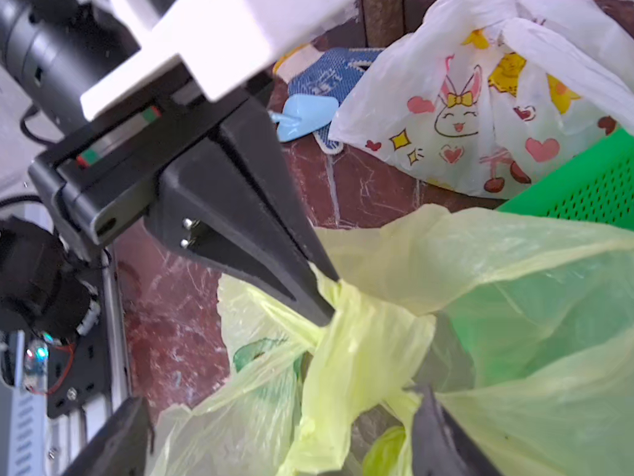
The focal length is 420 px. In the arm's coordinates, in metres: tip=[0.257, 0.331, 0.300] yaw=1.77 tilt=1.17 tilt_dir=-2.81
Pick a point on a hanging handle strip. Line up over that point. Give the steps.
Hanging handle strip: at (332, 419)
Where the gripper would land: (333, 456)
Gap right in the image ≈ 0.002 m
Gap up in the image ≈ 0.009 m
Image right, in the arm's axes = (cos(yaw), sin(yaw)) = (cos(1.77), sin(1.77)) = (-0.198, 0.980)
Image up, in the arm's axes = (-sin(yaw), cos(yaw)) = (-0.980, -0.198)
Move = gap right · image right + gap up · image up = 0.002 · (-0.198, 0.980) + 0.009 · (-0.980, -0.198) = (-0.009, 0.000) m
Target = tip + move = (0.257, 0.331) + (-0.009, 0.000) = (0.248, 0.331) m
Length of the move = √((-0.009)² + 0.000²) = 0.009 m
Lined up before moving (within 0.02 m)? 0.009 < 0.02, so yes
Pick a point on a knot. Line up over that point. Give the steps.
Knot: at (499, 9)
Where the gripper would land: (333, 456)
Gap right in the image ≈ 0.153 m
Gap up in the image ≈ 0.301 m
Image right, in the arm's axes = (cos(yaw), sin(yaw)) = (cos(1.77), sin(1.77)) = (-0.198, 0.980)
Image up, in the arm's axes = (-sin(yaw), cos(yaw)) = (-0.980, -0.198)
Move = gap right · image right + gap up · image up = 0.153 · (-0.198, 0.980) + 0.301 · (-0.980, -0.198) = (-0.325, 0.090) m
Target = tip + move = (0.257, 0.331) + (-0.325, 0.090) = (-0.068, 0.421) m
Length of the move = √((-0.325)² + 0.090²) = 0.337 m
Lined up before moving (within 0.02 m)? 0.337 ≥ 0.02, so no
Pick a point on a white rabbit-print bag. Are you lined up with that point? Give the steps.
White rabbit-print bag: at (492, 107)
Where the gripper would land: (333, 456)
Gap right in the image ≈ 0.142 m
Gap up in the image ≈ 0.265 m
Image right, in the arm's axes = (cos(yaw), sin(yaw)) = (cos(1.77), sin(1.77)) = (-0.198, 0.980)
Image up, in the arm's axes = (-sin(yaw), cos(yaw)) = (-0.980, -0.198)
Move = gap right · image right + gap up · image up = 0.142 · (-0.198, 0.980) + 0.265 · (-0.980, -0.198) = (-0.288, 0.087) m
Target = tip + move = (0.257, 0.331) + (-0.288, 0.087) = (-0.031, 0.418) m
Length of the move = √((-0.288)² + 0.087²) = 0.301 m
Lined up (within 0.02 m)? 0.301 ≥ 0.02, so no
